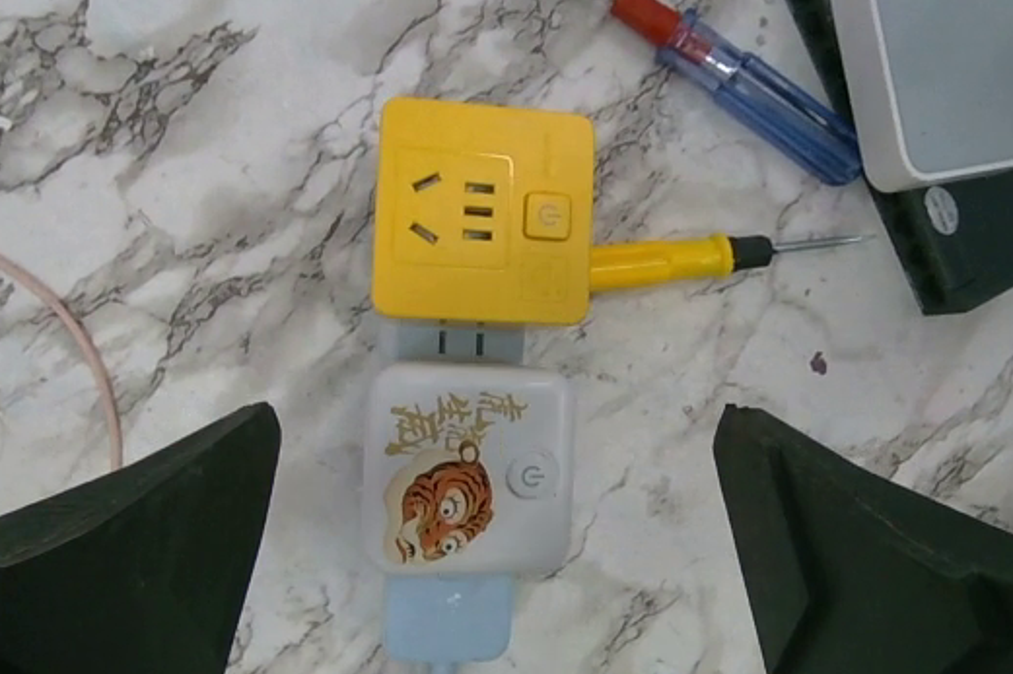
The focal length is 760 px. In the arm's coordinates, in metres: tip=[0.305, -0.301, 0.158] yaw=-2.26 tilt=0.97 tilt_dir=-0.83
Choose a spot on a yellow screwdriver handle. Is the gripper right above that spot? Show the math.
Yellow screwdriver handle: pixel (650, 261)
Going straight down, the gripper lands at: (470, 414)
Offset right in the image ≈ 0.076 m
Offset up in the image ≈ 0.055 m
Image right, in the arm's axes = (cos(yaw), sin(yaw)) = (cos(-2.26), sin(-2.26)) = (-0.636, -0.772)
Image up, in the arm's axes = (-sin(yaw), cos(yaw)) = (0.772, -0.636)
Move = offset right × image right + offset up × image up = 0.076 × (-0.636, -0.772) + 0.055 × (0.772, -0.636) = (-0.006, -0.094) m
Goal = tip + move = (0.305, -0.301) + (-0.006, -0.094) = (0.299, -0.395) m
Distance to move = √((-0.006)² + (-0.094)²) = 0.094 m
Lined up (within 0.02 m)? 0.094 ≥ 0.02, so no
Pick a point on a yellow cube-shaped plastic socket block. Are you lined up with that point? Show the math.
Yellow cube-shaped plastic socket block: pixel (485, 187)
Going straight down, the gripper lands at: (470, 414)
Offset right in the image ≈ 0.004 m
Offset up in the image ≈ 0.061 m
Image right, in the arm's axes = (cos(yaw), sin(yaw)) = (cos(-2.26), sin(-2.26)) = (-0.636, -0.772)
Image up, in the arm's axes = (-sin(yaw), cos(yaw)) = (0.772, -0.636)
Move = offset right × image right + offset up × image up = 0.004 × (-0.636, -0.772) + 0.061 × (0.772, -0.636) = (0.045, -0.042) m
Goal = tip + move = (0.305, -0.301) + (0.045, -0.042) = (0.350, -0.343) m
Distance to move = √(0.045² + (-0.042)²) = 0.062 m
Lined up (within 0.02 m)? 0.062 ≥ 0.02, so no
